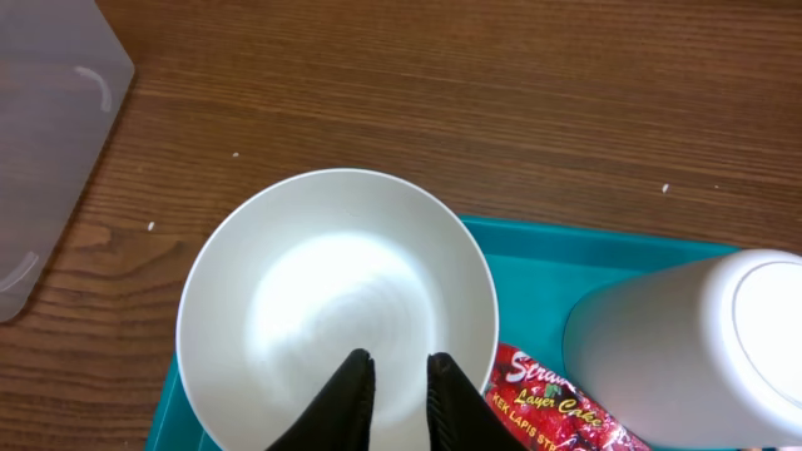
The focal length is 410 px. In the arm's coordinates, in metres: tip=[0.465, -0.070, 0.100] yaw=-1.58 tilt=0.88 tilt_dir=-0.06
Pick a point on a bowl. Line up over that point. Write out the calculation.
Bowl: at (341, 267)
Spot straight below the gripper: (387, 388)
Error right in the image ≈ -0.024 m
Error up in the image ≈ 0.056 m
Image right, in the arm's axes = (cos(yaw), sin(yaw)) = (cos(-1.58), sin(-1.58)) = (-0.009, -1.000)
Image up, in the arm's axes = (-sin(yaw), cos(yaw)) = (1.000, -0.009)
Move = error right * image right + error up * image up = -0.024 * (-0.009, -1.000) + 0.056 * (1.000, -0.009) = (0.056, 0.023) m
Goal = tip + move = (0.465, -0.070) + (0.056, 0.023) = (0.521, -0.047) m
Distance to move = sqrt(0.056^2 + 0.023^2) = 0.061 m
Lined up before the move (within 0.02 m)? 0.061 >= 0.02, so no
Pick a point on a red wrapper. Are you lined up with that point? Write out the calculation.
Red wrapper: at (546, 412)
Spot straight below the gripper: (387, 388)
Error right in the image ≈ 0.068 m
Error up in the image ≈ -0.009 m
Image right, in the arm's axes = (cos(yaw), sin(yaw)) = (cos(-1.58), sin(-1.58)) = (-0.009, -1.000)
Image up, in the arm's axes = (-sin(yaw), cos(yaw)) = (1.000, -0.009)
Move = error right * image right + error up * image up = 0.068 * (-0.009, -1.000) + (-0.009) * (1.000, -0.009) = (-0.010, -0.068) m
Goal = tip + move = (0.465, -0.070) + (-0.010, -0.068) = (0.455, -0.138) m
Distance to move = sqrt((-0.010)^2 + (-0.068)^2) = 0.069 m
Lined up (within 0.02 m)? 0.069 >= 0.02, so no
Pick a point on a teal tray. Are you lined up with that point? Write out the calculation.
Teal tray: at (553, 262)
Spot straight below the gripper: (387, 388)
Error right in the image ≈ 0.086 m
Error up in the image ≈ 0.063 m
Image right, in the arm's axes = (cos(yaw), sin(yaw)) = (cos(-1.58), sin(-1.58)) = (-0.009, -1.000)
Image up, in the arm's axes = (-sin(yaw), cos(yaw)) = (1.000, -0.009)
Move = error right * image right + error up * image up = 0.086 * (-0.009, -1.000) + 0.063 * (1.000, -0.009) = (0.062, -0.087) m
Goal = tip + move = (0.465, -0.070) + (0.062, -0.087) = (0.527, -0.157) m
Distance to move = sqrt(0.062^2 + (-0.087)^2) = 0.107 m
Lined up (within 0.02 m)? 0.107 >= 0.02, so no
